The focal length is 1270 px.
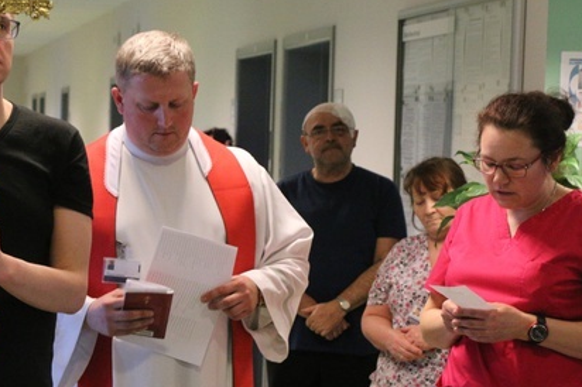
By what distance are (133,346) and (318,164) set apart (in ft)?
6.98

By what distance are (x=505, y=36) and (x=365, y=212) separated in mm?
977

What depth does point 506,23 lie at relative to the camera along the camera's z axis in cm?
519

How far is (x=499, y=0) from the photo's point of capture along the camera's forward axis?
5255 millimetres

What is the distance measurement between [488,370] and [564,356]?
7.1 inches

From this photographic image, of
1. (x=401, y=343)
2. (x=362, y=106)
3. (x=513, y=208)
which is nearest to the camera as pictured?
(x=513, y=208)

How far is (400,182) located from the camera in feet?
20.6

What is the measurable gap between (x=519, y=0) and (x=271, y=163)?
3.55m

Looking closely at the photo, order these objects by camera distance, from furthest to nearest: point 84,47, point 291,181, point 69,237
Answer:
point 84,47, point 291,181, point 69,237

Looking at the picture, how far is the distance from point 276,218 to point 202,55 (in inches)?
289

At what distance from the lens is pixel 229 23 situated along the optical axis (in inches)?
377

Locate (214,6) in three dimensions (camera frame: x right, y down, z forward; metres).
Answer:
(-0.61, -1.48, 10.09)

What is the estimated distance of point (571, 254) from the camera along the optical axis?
2.89m

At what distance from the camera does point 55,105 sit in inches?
766

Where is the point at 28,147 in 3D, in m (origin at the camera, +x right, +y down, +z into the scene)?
(-0.50, -0.09, 2.40)

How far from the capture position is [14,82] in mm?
24770

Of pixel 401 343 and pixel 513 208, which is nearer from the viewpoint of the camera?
pixel 513 208

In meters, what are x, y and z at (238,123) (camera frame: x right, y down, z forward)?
(-0.39, -0.51, 9.30)

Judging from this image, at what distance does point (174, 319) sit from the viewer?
9.79 feet

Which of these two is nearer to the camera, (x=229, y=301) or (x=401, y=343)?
(x=229, y=301)

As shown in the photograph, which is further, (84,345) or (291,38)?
(291,38)

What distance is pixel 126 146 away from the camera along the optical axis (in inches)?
124

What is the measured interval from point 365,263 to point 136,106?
2.03m
